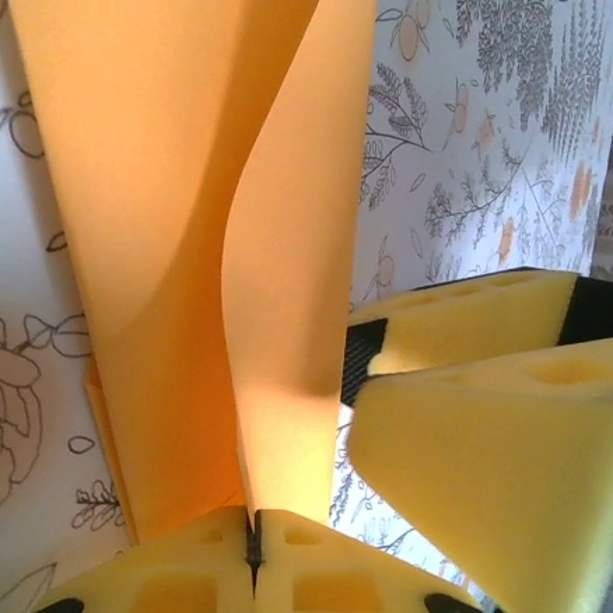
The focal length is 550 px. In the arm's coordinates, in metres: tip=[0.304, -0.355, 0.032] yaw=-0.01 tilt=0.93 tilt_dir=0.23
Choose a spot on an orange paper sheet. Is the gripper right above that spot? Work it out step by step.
Orange paper sheet: at (179, 105)
Where the gripper would land: (253, 536)
Error right in the image: about -0.007 m
Error up in the image: about 0.069 m
Image right, in the arm's axes = (cos(yaw), sin(yaw)) = (cos(-0.01), sin(-0.01)) = (1.000, -0.010)
Image up, in the arm's axes = (-sin(yaw), cos(yaw)) = (0.010, 1.000)
Move = error right * image right + error up * image up = -0.007 * (1.000, -0.010) + 0.069 * (0.010, 1.000) = (-0.006, 0.069) m
Goal = tip + move = (0.304, -0.355) + (-0.006, 0.069) = (0.298, -0.286) m
Length of the move = sqrt((-0.006)^2 + 0.069^2) = 0.069 m
Lined up (within 0.02 m)? 0.069 >= 0.02, so no
